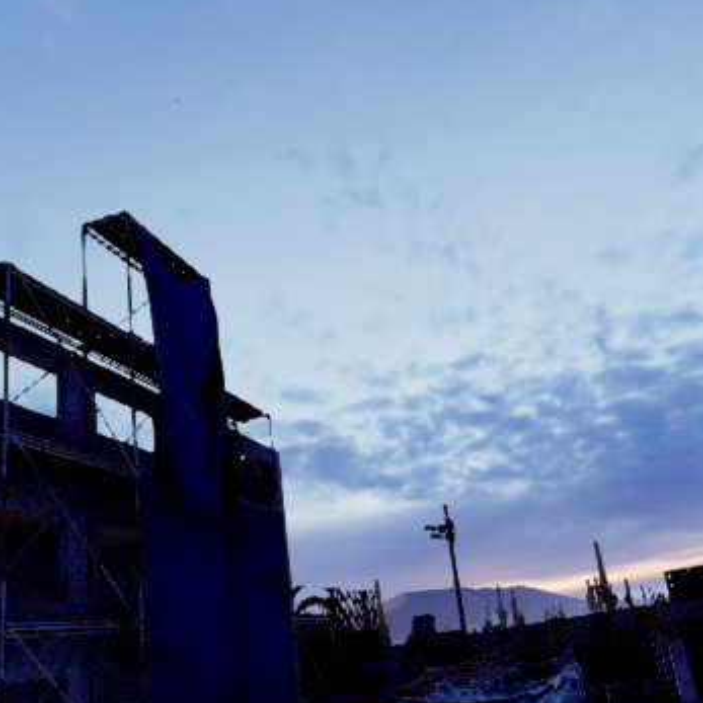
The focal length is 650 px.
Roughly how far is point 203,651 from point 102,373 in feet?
28.6

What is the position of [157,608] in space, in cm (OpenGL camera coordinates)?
(-499, -678, -1676)

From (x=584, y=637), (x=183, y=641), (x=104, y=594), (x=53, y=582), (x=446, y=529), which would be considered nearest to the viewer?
(x=183, y=641)

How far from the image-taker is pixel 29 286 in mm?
17206

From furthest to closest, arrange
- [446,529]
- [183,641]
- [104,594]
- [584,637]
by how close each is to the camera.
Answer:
[584,637]
[446,529]
[104,594]
[183,641]

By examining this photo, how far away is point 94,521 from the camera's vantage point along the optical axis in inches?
721

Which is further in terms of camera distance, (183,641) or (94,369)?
(94,369)

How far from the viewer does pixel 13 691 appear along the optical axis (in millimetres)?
18851

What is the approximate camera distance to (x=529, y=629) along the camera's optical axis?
179 ft

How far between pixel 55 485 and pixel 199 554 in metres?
4.26

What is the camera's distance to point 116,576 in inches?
949

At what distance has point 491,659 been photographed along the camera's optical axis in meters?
43.6

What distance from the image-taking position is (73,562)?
17.2m

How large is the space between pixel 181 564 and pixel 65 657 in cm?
356

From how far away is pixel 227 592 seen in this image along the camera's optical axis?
19.9m

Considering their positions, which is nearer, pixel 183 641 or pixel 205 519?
pixel 183 641

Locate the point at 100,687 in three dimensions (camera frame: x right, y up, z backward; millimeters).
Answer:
(-6440, -8767, -16506)

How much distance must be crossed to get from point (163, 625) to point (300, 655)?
1150cm

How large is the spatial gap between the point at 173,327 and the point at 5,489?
8125 millimetres

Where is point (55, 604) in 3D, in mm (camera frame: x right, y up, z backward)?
(-7173, -6342, -16213)

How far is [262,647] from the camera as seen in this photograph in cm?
2073

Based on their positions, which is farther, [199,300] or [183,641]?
[199,300]

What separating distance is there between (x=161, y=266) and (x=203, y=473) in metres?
6.52
